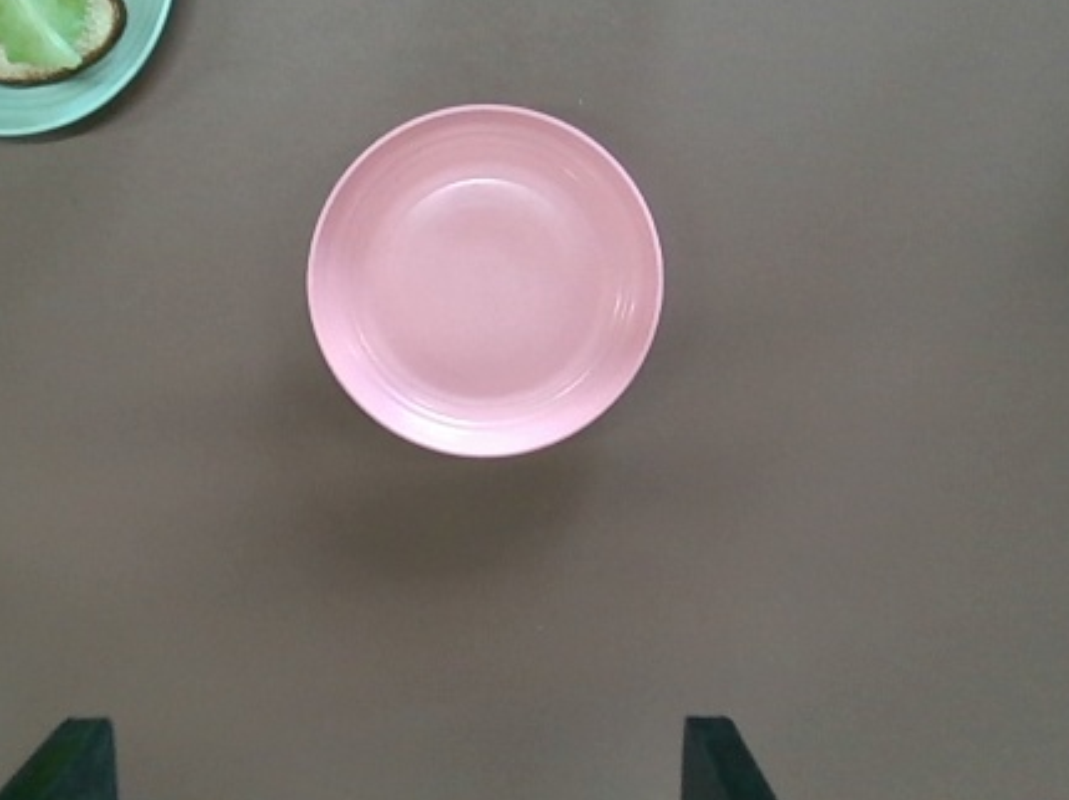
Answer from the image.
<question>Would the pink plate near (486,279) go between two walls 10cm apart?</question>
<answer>No</answer>
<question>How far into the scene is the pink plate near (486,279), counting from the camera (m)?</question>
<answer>~0.558m</answer>
